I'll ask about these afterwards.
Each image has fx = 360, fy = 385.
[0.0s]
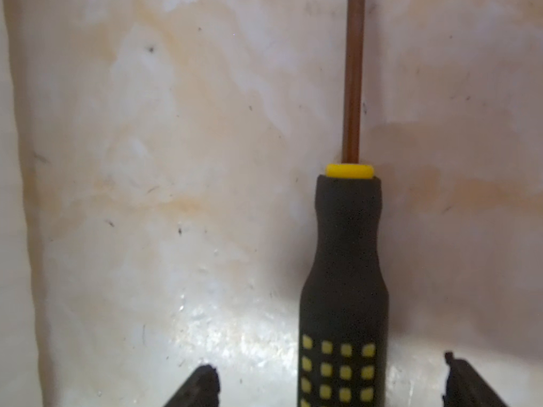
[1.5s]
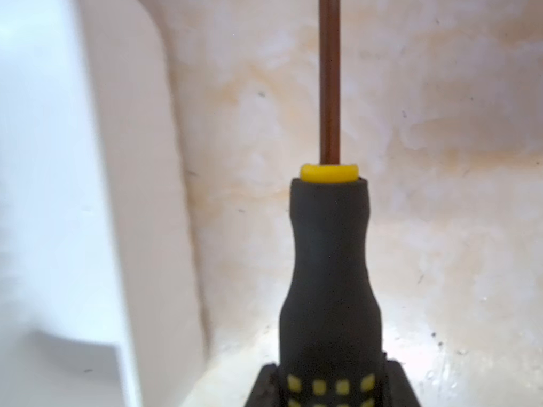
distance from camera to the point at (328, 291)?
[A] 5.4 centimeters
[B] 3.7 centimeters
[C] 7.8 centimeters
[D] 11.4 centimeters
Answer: [C] 7.8 centimeters
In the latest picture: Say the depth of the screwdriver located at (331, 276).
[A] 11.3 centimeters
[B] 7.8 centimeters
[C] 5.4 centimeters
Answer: [B] 7.8 centimeters
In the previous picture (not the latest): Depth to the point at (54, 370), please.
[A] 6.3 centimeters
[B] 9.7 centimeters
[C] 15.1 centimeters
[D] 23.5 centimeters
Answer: [C] 15.1 centimeters
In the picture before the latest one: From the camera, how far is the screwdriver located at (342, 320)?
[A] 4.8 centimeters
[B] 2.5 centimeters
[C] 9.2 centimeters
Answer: [C] 9.2 centimeters
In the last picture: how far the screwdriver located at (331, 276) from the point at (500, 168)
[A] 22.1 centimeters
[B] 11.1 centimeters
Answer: [B] 11.1 centimeters
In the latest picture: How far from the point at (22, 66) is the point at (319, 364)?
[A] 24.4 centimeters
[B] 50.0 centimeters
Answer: [A] 24.4 centimeters
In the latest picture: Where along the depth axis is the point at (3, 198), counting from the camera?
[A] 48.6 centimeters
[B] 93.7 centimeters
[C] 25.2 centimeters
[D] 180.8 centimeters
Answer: [C] 25.2 centimeters
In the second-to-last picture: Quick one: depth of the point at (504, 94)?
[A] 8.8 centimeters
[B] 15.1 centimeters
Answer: [A] 8.8 centimeters
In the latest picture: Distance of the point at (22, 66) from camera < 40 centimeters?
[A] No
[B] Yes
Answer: [B] Yes
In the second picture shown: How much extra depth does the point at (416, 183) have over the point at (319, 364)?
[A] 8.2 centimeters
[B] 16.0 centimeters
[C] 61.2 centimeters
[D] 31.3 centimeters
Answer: [A] 8.2 centimeters
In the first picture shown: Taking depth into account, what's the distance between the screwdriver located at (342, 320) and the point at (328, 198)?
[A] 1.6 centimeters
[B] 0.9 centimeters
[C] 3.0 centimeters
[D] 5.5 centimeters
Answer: [C] 3.0 centimeters
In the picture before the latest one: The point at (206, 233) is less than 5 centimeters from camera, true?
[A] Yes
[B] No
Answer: [B] No
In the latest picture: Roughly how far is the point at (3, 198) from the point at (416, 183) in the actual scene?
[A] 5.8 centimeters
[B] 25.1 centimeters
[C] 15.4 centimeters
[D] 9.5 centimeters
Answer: [B] 25.1 centimeters
